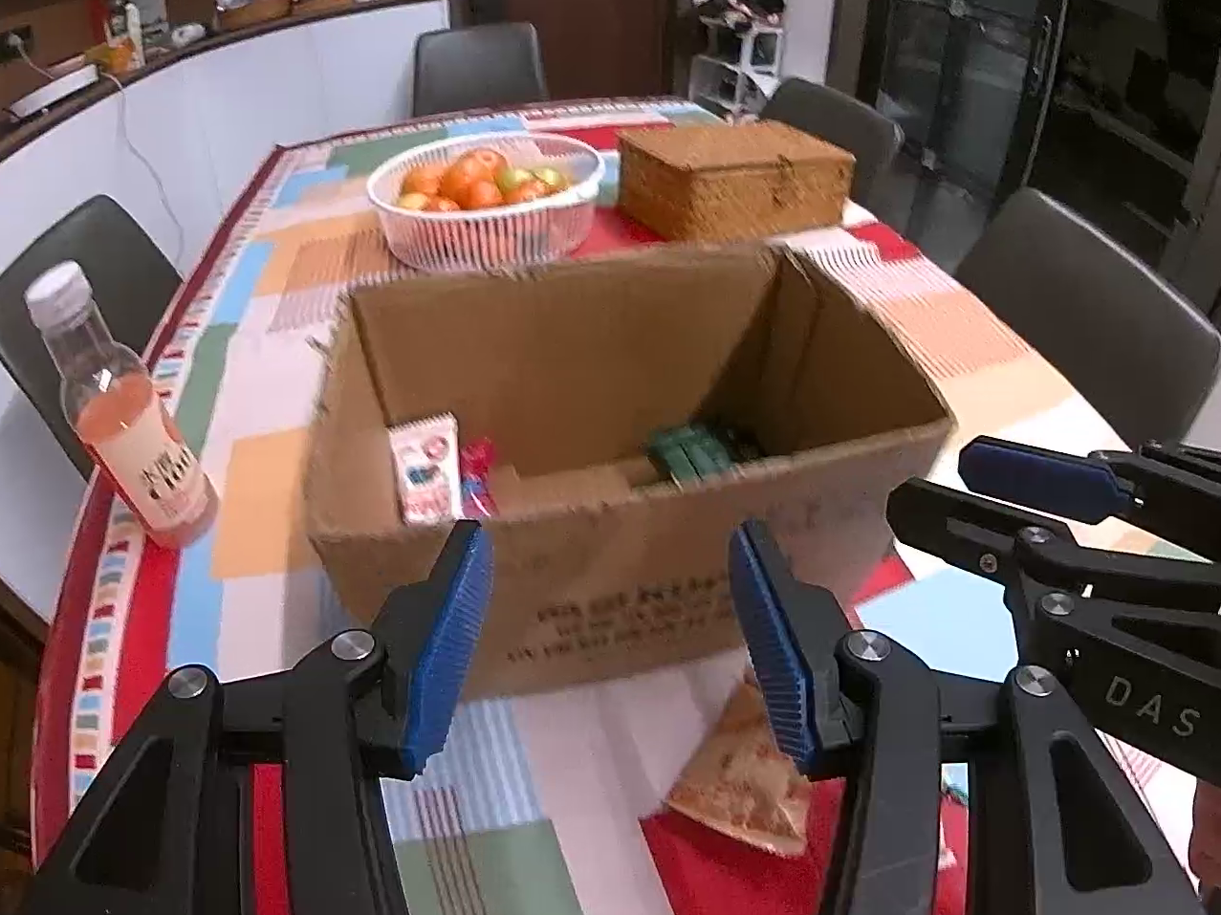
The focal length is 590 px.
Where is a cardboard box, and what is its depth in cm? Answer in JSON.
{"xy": [566, 362], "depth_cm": 31.2}
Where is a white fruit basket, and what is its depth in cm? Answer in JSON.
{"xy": [529, 233], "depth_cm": 54.1}
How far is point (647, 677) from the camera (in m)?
0.27
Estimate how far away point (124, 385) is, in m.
0.25
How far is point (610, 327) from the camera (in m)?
0.30
